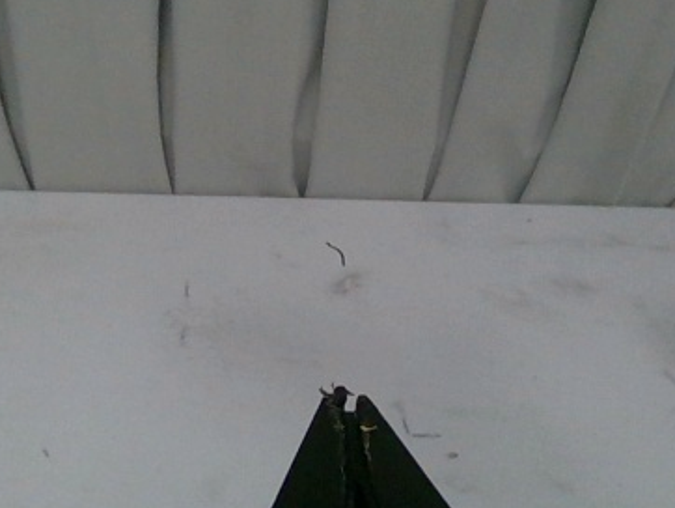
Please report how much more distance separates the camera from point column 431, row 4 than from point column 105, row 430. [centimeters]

approx. 12 centimeters

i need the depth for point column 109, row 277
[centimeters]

approx. 54 centimeters

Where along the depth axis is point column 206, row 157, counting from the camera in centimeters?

approx. 62 centimeters

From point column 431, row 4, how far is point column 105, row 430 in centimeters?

approx. 37 centimeters

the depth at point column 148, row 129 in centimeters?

approx. 59 centimeters

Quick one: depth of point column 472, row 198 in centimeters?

approx. 68 centimeters

